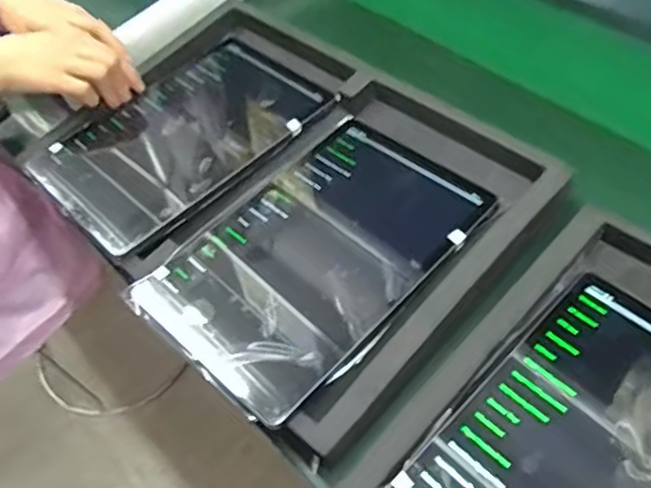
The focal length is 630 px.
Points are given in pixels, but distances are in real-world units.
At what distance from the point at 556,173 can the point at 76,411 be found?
3.663 ft

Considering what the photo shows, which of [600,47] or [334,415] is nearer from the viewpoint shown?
[334,415]

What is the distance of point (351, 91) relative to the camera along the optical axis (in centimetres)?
60.2

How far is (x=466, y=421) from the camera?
0.412m

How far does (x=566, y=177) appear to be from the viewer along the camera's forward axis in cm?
48.9

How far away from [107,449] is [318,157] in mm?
930

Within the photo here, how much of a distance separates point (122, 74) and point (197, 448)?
87.3cm

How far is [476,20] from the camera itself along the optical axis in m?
1.167

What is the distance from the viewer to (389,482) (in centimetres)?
39.5

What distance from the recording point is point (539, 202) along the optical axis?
1.587ft

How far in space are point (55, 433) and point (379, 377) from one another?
106.9 cm

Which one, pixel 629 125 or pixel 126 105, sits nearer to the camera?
pixel 126 105

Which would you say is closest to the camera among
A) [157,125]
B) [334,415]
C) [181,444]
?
[334,415]

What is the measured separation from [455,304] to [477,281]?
2.4cm

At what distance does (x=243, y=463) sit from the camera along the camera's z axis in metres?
1.266

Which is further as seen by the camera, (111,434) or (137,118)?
(111,434)

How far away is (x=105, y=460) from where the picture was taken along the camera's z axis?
1.237 m

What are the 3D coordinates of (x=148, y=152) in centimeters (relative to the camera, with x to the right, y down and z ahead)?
(-33.8, -17.6, 122.2)

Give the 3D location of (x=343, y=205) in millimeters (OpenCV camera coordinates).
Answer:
(15, -32, 531)

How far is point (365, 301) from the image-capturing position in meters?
0.470

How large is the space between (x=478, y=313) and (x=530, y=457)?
0.338 feet

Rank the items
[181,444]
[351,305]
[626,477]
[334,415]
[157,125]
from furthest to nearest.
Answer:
[181,444]
[157,125]
[351,305]
[334,415]
[626,477]

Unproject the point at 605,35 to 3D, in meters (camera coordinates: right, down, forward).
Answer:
(0.555, -0.412, 1.241)
